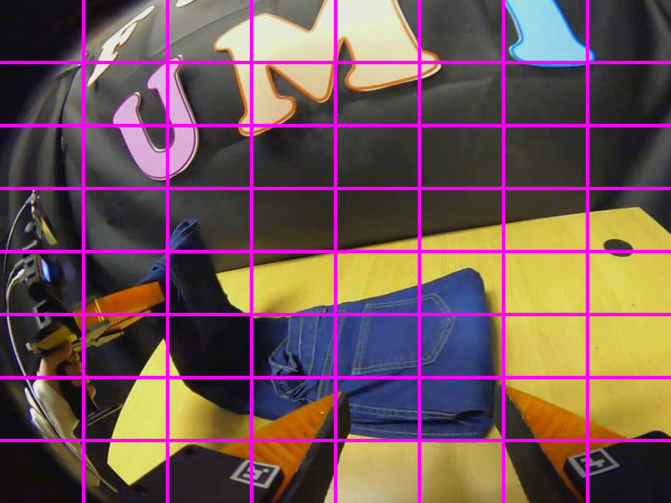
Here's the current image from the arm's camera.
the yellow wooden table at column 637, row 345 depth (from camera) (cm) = 19
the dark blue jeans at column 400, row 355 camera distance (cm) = 30
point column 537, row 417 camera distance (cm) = 8
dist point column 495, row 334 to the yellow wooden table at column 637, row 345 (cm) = 20
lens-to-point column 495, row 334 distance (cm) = 32
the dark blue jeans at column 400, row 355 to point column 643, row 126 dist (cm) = 67
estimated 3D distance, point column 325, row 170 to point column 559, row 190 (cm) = 46
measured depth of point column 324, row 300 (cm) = 52
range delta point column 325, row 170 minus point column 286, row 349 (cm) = 12
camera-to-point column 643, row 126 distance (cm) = 27
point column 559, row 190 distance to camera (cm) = 43
